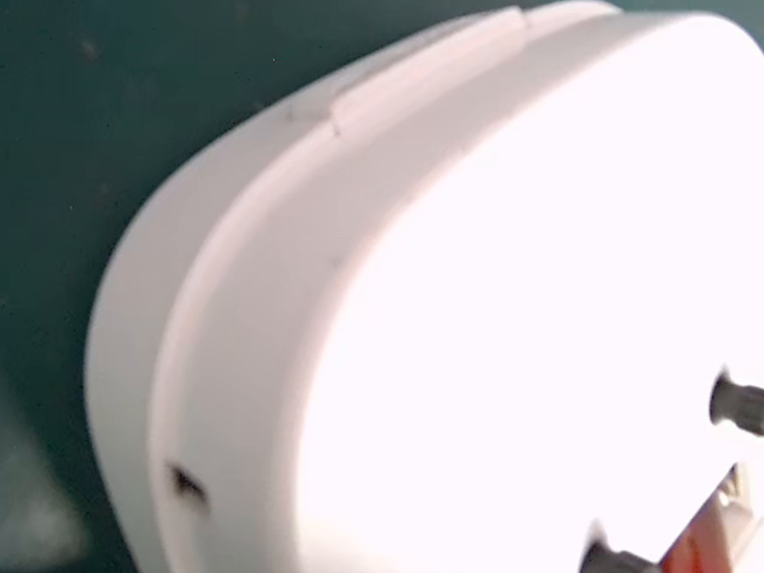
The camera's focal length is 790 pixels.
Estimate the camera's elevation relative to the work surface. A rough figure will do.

82 mm

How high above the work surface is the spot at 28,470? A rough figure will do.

0 mm

